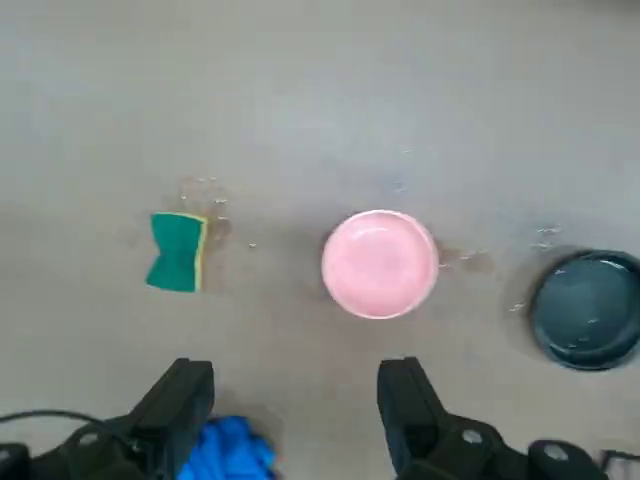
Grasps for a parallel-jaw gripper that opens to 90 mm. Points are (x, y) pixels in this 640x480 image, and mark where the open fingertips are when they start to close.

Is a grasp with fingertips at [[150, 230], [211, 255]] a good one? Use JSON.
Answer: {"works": true}

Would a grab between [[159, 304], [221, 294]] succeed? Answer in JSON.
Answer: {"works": false, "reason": "misses"}

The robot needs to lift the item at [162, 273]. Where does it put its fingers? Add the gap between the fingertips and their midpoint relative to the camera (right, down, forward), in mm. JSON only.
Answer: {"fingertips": [[154, 245], [212, 255]], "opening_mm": 80, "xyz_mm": [-189, 9, 522]}

